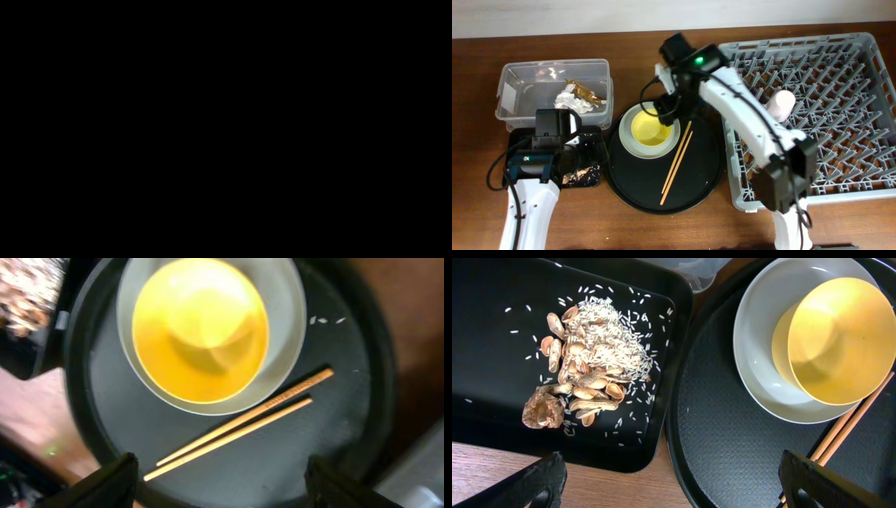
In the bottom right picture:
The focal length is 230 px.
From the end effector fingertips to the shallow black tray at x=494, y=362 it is 22 centimeters.
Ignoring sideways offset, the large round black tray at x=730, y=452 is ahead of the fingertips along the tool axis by 13 centimeters.
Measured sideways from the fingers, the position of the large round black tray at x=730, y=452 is 7 centimeters right.
